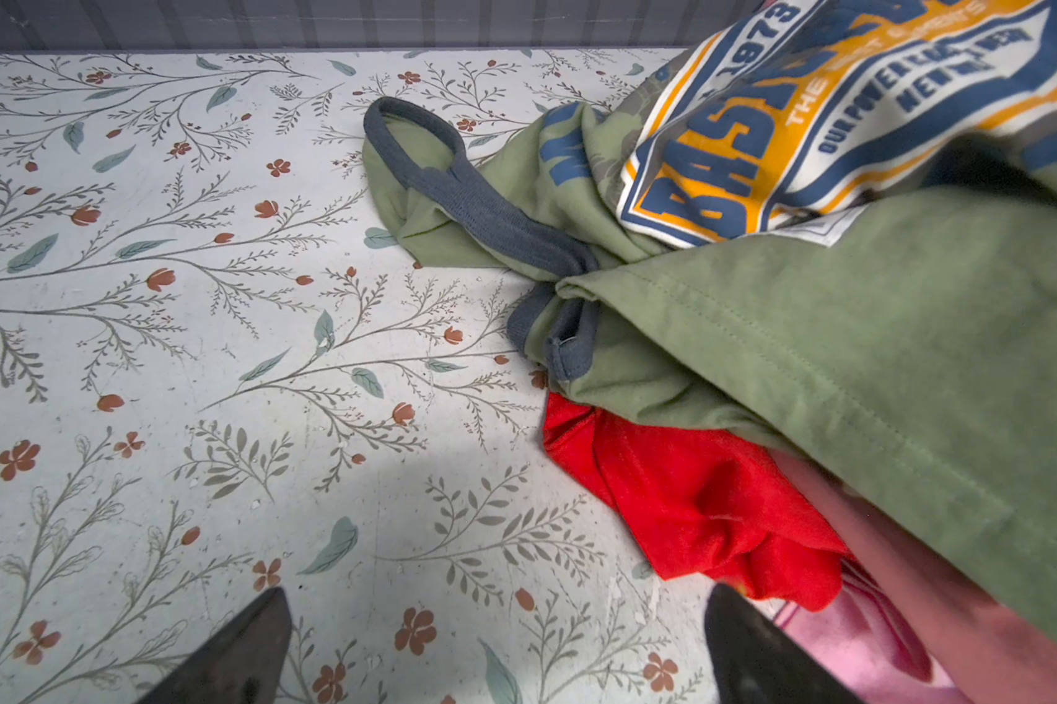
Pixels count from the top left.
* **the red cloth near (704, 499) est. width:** 0.064 meters.
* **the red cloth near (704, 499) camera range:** 0.186 meters.
